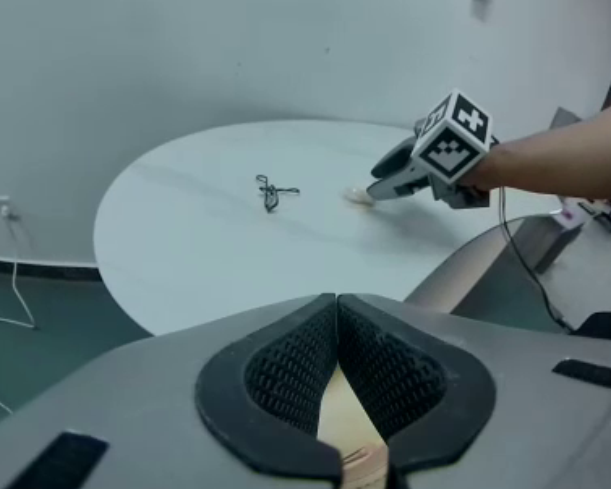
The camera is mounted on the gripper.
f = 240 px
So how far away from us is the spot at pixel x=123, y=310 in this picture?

Around 238 millimetres

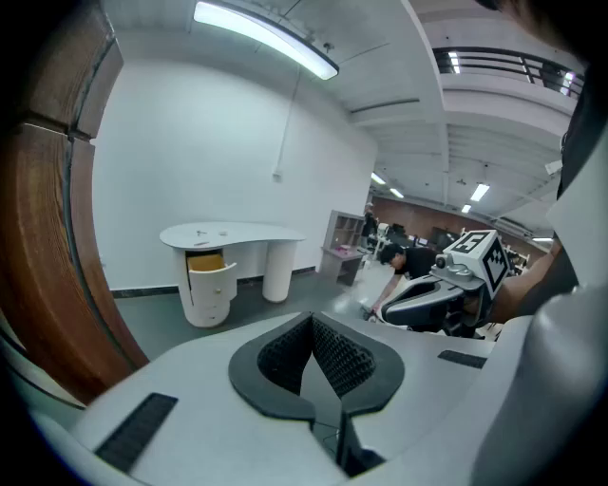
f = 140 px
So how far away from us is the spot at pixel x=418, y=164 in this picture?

Around 2645 millimetres

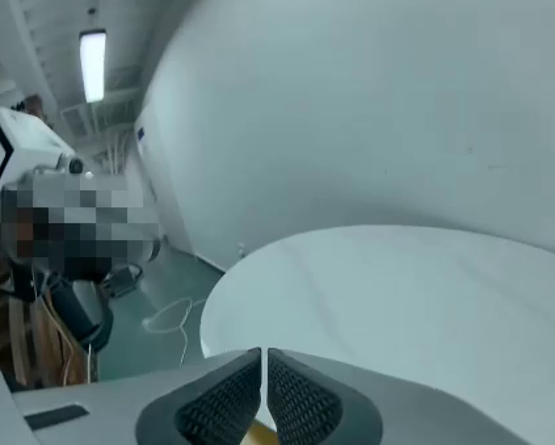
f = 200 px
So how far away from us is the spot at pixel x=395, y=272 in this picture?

Around 356 millimetres

